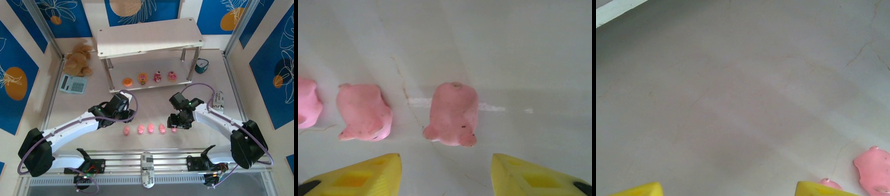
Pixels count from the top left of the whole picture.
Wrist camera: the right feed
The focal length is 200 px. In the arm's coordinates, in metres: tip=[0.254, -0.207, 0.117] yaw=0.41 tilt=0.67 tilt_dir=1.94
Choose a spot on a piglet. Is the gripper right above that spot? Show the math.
Piglet: at (874, 174)
Going straight down, the gripper lands at: (726, 177)
Gap right in the picture ≈ 0.127 m
Gap up in the picture ≈ 0.003 m
Picture right, in the arm's axes = (cos(yaw), sin(yaw)) = (cos(0.41), sin(0.41)) = (0.917, 0.399)
Picture up, in the arm's axes = (-sin(yaw), cos(yaw)) = (-0.399, 0.917)
Move = gap right * picture right + gap up * picture up = 0.127 * (0.917, 0.399) + 0.003 * (-0.399, 0.917) = (0.115, 0.053) m
New position = tip + move = (0.254, -0.207) + (0.115, 0.053) = (0.369, -0.154) m
Distance to move = sqrt(0.115^2 + 0.053^2) = 0.127 m
Lined up (within 0.02 m)? 0.127 >= 0.02, so no
